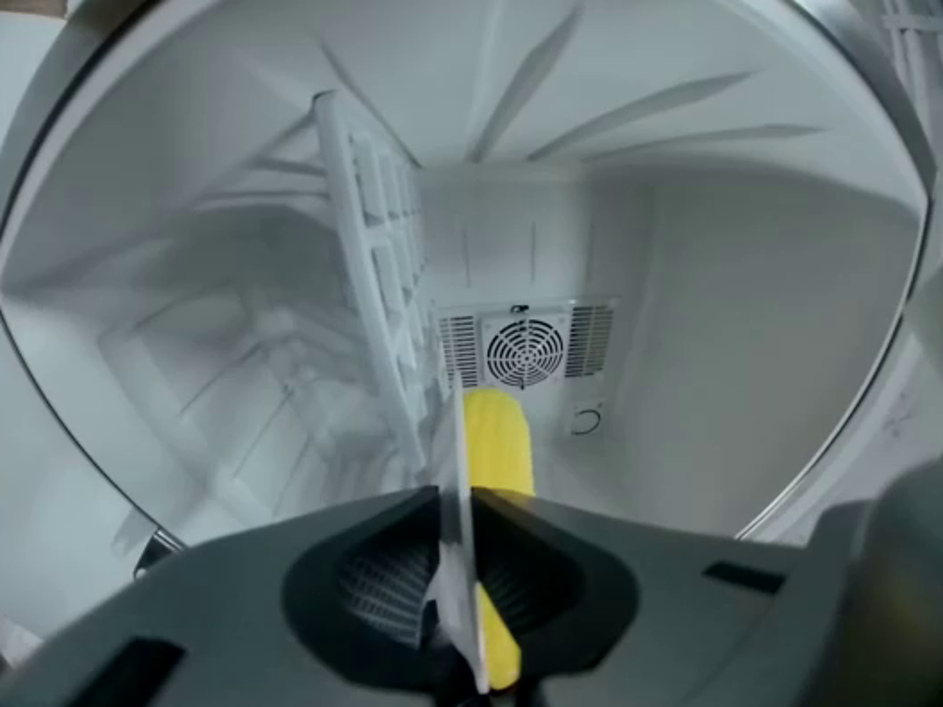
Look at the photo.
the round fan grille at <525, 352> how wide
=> Close to 7.6 cm.
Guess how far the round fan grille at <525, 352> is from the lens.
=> The camera is 26.4 cm from the round fan grille at <525, 352>.
